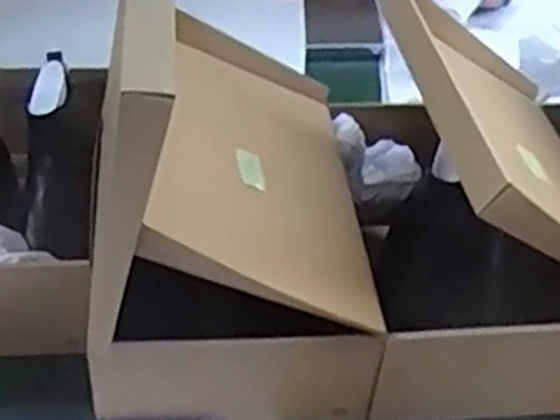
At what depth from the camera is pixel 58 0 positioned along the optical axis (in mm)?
1283

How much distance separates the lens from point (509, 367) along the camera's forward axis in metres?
0.769

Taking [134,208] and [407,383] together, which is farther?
[407,383]

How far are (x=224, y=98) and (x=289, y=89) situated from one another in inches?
5.69

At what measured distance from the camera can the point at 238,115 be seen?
80.6 centimetres

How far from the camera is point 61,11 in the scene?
1273mm

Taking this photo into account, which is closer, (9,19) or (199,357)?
(199,357)

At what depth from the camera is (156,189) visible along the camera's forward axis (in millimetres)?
591

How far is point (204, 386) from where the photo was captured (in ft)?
2.427

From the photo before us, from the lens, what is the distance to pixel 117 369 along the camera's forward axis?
70.8 centimetres

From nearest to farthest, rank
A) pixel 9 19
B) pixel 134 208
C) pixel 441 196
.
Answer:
pixel 134 208 → pixel 441 196 → pixel 9 19

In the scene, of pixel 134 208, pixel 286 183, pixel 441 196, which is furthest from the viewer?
pixel 441 196

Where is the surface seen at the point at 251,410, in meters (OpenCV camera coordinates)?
(-0.027, 0.182, 0.771)

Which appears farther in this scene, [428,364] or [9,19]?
[9,19]

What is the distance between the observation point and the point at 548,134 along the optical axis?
3.066ft

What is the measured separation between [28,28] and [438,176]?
2.327 feet

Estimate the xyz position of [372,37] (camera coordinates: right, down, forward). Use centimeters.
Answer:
(14.0, -26.3, 128.1)

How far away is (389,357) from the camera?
0.731 m

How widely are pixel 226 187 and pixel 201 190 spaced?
0.162ft

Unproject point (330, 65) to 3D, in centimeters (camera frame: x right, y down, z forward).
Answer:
(7.6, -21.7, 126.3)

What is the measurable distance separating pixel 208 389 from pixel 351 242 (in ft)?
0.707

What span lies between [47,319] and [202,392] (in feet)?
0.576

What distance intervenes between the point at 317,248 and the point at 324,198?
0.262 feet
